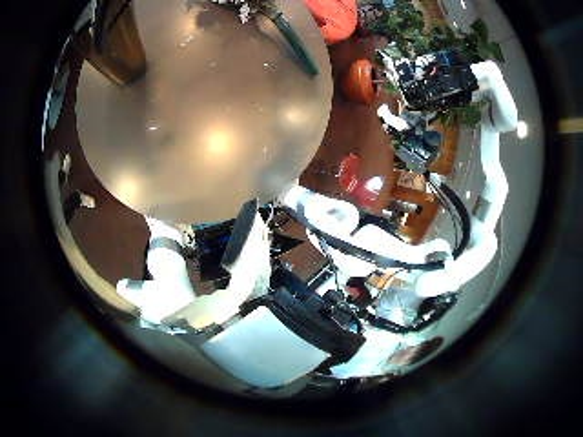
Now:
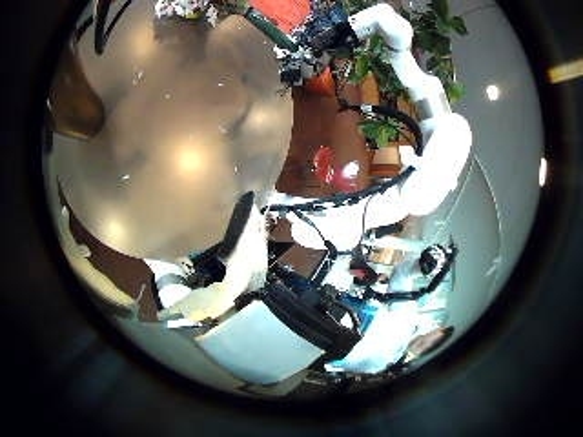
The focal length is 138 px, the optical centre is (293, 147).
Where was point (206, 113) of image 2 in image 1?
[244, 92]
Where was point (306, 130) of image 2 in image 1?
[337, 135]
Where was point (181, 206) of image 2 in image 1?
[198, 176]
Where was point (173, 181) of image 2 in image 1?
[197, 149]
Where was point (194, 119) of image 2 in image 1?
[230, 95]
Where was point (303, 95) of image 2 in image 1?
[338, 97]
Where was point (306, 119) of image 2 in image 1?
[339, 124]
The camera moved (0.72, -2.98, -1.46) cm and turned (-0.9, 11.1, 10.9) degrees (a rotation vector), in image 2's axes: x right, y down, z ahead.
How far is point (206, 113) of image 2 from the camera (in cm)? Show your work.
Match in image 1: (244, 92)
Lens distortion: too large to triangulate
Estimated depth: about 32.4 cm
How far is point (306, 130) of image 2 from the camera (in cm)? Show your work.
Match in image 1: (337, 135)
Lens distortion: small
Corrected for the turn = (337, 135) rotated by (0.9, -11.1, -10.9) degrees = (306, 128)
Disparity in y = 128 - 130 = -2 px, too small to triangulate
Estimated depth: about 212.7 cm
